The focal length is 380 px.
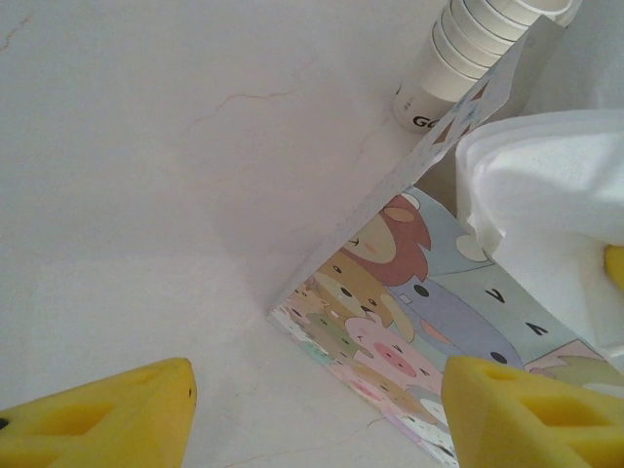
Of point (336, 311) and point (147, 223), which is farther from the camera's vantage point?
point (147, 223)

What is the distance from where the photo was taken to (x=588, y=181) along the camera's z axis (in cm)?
10.4

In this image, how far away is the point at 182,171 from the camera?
0.370m

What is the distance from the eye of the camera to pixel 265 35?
0.461 metres

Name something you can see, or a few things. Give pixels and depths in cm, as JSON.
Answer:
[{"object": "bag", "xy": [409, 312], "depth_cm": 15.4}]

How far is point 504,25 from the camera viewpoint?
12.64 inches

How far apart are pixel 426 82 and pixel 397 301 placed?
32.8 cm

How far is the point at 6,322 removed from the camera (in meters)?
0.287

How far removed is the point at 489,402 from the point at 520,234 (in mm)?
54

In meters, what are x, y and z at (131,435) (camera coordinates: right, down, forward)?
(-0.031, 0.034, 0.064)

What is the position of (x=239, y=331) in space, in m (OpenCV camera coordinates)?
(-0.064, 0.085, 0.335)

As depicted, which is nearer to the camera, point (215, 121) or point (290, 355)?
point (290, 355)

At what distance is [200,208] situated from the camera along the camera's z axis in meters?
0.363

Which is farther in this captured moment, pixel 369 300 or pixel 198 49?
pixel 198 49

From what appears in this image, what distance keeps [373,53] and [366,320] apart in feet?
1.399

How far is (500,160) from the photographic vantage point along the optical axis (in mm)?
102

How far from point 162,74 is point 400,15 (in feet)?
1.162

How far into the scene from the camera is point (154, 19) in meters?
0.422
